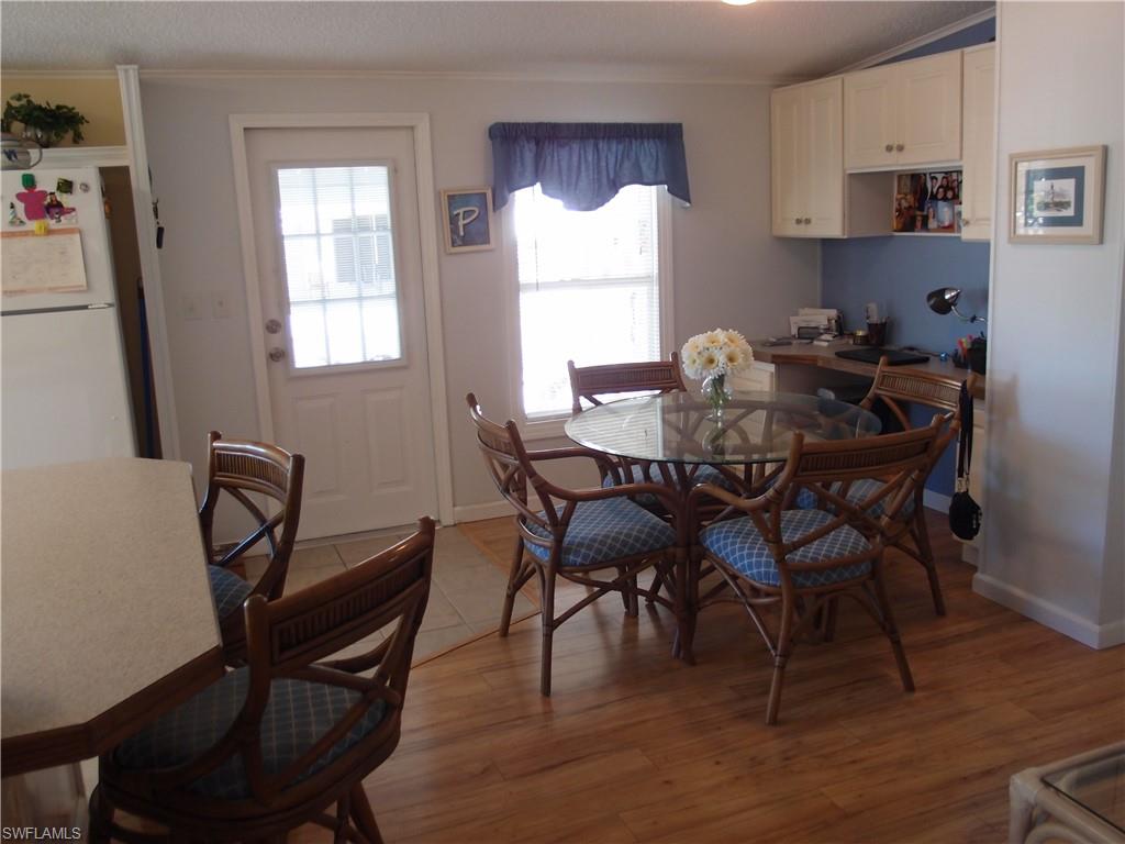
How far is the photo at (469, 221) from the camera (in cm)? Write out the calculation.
Endpoints: (466, 189), (466, 252)
Physical size ≈ 30.8 cm
Size in the image = 252 − 189 = 63 px
Focal length ≈ 970 px
Distance from the camera = focal length × physical size ÷ size in the image = 970 × 30.8 ÷ 63 = 474.2 cm
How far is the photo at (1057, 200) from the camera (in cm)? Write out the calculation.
Endpoints: (1058, 149), (1058, 243)
Physical size ≈ 31.5 cm
Size in the image = 243 − 149 = 94 px
Distance from the camera = focal length × physical size ÷ size in the image = 970 × 31.5 ÷ 94 = 325.1 cm
